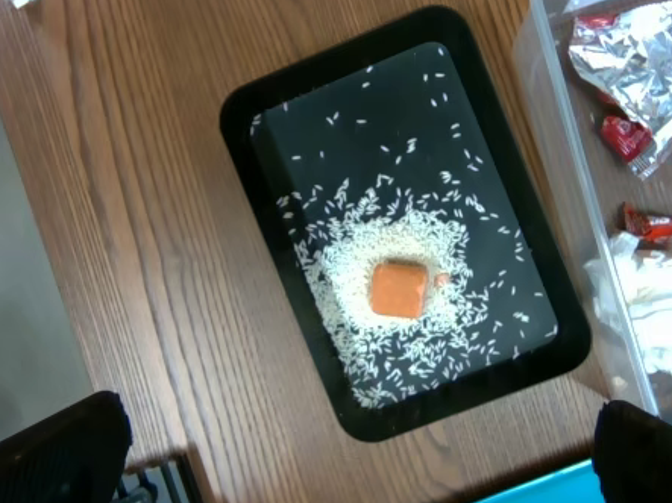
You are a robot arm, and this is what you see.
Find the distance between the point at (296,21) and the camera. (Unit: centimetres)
38.2 cm.

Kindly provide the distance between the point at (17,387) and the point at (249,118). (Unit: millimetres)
About 1307 mm apart.

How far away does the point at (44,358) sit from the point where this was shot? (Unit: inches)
Approximately 51.8 in.

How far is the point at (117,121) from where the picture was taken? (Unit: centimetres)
It's about 40.4 cm away.

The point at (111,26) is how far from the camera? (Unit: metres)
It's roughly 0.401 m from the lens.

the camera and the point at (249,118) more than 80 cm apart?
No

